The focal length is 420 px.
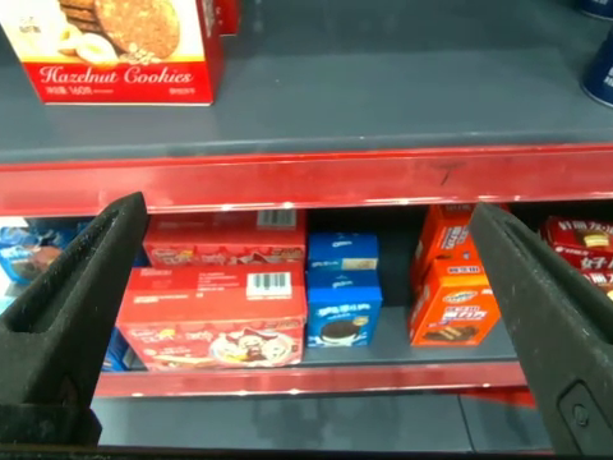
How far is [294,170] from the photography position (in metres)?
0.303

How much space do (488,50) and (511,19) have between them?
0.064 metres

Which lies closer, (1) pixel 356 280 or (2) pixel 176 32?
(2) pixel 176 32

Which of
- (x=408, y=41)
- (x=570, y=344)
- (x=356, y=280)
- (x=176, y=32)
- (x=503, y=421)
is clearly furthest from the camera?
(x=503, y=421)

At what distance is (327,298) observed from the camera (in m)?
0.553

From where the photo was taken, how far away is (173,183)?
300 millimetres

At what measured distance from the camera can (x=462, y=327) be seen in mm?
622

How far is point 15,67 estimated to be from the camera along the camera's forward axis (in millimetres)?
365

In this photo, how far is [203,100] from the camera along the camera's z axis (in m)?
0.331

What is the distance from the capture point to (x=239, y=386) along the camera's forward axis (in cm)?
62.5

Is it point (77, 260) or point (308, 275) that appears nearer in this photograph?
point (77, 260)

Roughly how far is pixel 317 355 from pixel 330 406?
0.281 m

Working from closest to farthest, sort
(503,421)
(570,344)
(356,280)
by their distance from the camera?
(570,344), (356,280), (503,421)

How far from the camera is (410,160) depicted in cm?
30.6

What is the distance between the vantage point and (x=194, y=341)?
545 mm

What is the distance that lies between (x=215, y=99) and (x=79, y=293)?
0.284 m

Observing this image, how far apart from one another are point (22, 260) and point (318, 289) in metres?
0.473

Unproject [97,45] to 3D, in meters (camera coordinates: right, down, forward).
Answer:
(-0.154, -0.137, 0.296)

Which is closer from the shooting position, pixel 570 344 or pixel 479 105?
pixel 570 344

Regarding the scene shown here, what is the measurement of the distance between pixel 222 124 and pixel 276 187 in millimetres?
67

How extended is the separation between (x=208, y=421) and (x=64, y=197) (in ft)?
2.144

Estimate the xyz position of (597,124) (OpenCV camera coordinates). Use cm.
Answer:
(21.7, -7.9, 32.7)

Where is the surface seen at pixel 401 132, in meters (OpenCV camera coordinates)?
(0.070, -0.072, 0.315)
